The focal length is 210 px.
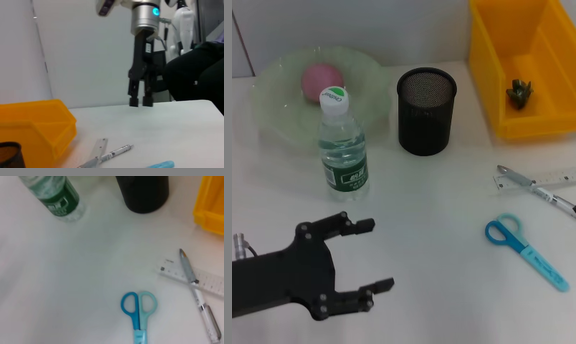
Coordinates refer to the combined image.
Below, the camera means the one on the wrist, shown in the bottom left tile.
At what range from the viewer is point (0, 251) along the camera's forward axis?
42.9 cm

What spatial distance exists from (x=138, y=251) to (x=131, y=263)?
2.3 cm

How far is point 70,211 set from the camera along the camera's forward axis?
0.373 meters

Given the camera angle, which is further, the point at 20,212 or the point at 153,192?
the point at 20,212

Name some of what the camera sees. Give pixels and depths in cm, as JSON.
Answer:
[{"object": "scissors", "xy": [139, 308], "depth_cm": 31.1}]

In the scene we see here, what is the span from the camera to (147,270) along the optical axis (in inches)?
13.13

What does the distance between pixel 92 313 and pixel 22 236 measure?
22.0cm

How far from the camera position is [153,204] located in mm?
348

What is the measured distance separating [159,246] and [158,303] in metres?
0.091

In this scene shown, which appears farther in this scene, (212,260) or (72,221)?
(72,221)

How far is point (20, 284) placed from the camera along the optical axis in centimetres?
38.7

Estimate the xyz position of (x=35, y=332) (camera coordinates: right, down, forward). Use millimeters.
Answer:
(-128, 117, 346)

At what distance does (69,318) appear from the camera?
0.339 metres

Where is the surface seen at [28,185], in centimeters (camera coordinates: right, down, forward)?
(-12.5, -10.9, 31.1)

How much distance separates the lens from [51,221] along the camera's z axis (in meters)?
0.420

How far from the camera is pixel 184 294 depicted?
1.009ft

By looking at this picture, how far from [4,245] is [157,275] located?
311 millimetres

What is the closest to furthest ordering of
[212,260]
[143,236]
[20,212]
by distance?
[212,260]
[143,236]
[20,212]
